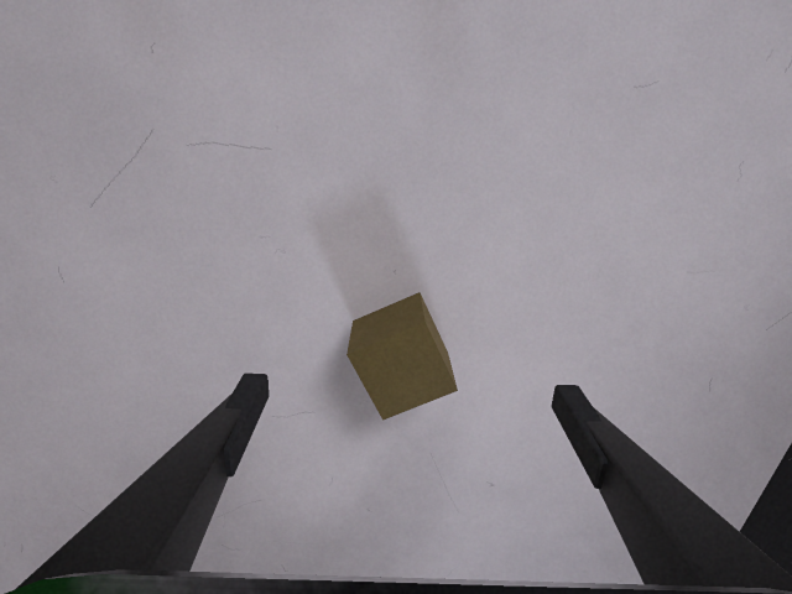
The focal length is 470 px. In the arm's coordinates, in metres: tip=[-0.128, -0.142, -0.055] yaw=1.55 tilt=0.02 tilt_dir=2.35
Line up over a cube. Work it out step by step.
Cube: pixel (401, 357)
Where the gripper would land: (407, 339)
Error right in the picture ~ -0.002 m
Error up in the picture ~ -0.006 m
Picture right, in the arm's axes = (cos(yaw), sin(yaw)) = (cos(1.55), sin(1.55)) = (0.021, 1.000)
Picture up, in the arm's axes = (-sin(yaw), cos(yaw)) = (-1.000, 0.021)
Move = error right * picture right + error up * picture up = -0.002 * (0.021, 1.000) + (-0.006) * (-1.000, 0.021) = (0.006, -0.002) m
Target = tip + move = (-0.128, -0.142) + (0.006, -0.002) = (-0.122, -0.144) m
Length of the move = sqrt(0.006**2 + (-0.002)**2) = 0.006 m
Lined up before moving (within 0.02 m)? 0.006 < 0.02, so yes
